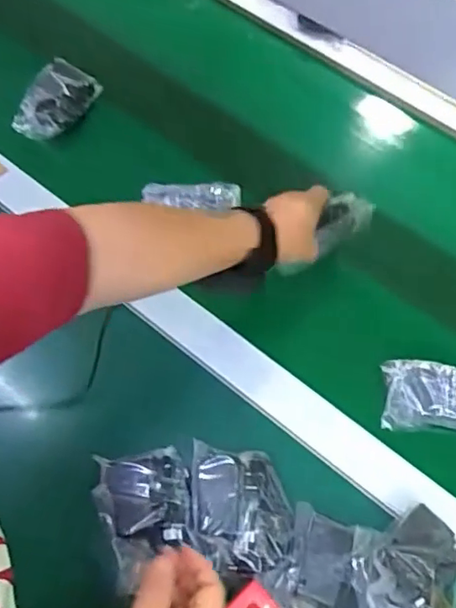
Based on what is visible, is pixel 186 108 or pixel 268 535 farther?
pixel 186 108

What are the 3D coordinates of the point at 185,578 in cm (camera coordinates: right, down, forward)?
(-3.1, 19.6, 41.0)

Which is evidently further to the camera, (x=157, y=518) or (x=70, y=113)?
(x=70, y=113)

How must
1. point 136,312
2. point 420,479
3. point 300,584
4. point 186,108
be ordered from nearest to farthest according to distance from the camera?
point 300,584 → point 420,479 → point 136,312 → point 186,108

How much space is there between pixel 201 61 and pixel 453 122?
1.542ft

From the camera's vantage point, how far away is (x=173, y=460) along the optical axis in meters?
0.566

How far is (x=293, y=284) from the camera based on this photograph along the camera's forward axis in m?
0.703

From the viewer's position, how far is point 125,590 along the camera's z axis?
0.507 metres

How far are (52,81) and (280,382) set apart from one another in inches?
19.70

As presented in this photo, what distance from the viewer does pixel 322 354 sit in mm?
705

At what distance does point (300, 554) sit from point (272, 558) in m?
0.026

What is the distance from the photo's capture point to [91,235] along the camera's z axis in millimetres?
445

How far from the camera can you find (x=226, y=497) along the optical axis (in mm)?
547

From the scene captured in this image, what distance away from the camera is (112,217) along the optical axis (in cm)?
45.6

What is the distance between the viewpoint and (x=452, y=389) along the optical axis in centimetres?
58.8

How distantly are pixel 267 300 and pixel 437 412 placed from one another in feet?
0.761

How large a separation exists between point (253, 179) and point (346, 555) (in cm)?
60.9

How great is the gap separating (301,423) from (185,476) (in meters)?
0.130

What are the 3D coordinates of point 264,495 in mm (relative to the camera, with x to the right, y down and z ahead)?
(34, 182, 547)

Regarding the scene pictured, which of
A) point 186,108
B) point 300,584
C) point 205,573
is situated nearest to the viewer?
point 205,573

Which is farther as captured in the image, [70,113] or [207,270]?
[70,113]

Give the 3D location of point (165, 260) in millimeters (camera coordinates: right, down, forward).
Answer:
(-51, -36, 482)

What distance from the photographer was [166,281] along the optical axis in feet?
1.625
